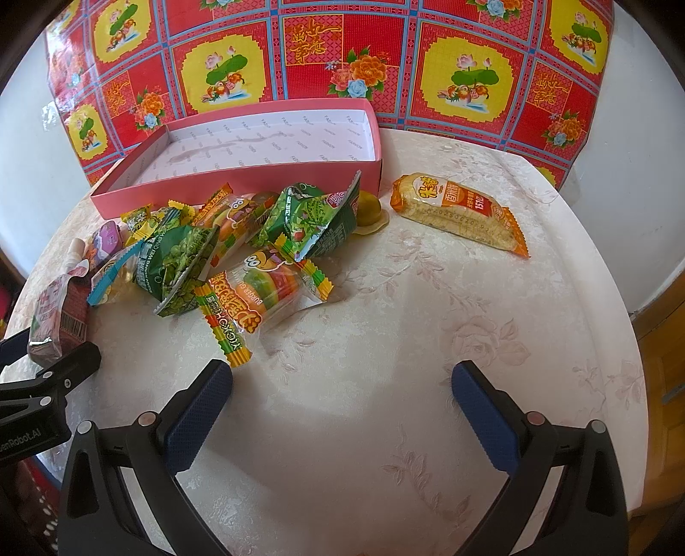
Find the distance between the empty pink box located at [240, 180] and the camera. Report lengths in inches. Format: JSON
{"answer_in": 6.4}
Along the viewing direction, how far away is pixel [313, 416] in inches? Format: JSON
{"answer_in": 4.0}
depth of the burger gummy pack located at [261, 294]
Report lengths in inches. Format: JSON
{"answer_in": 4.4}
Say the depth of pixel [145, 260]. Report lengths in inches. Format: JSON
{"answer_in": 4.5}
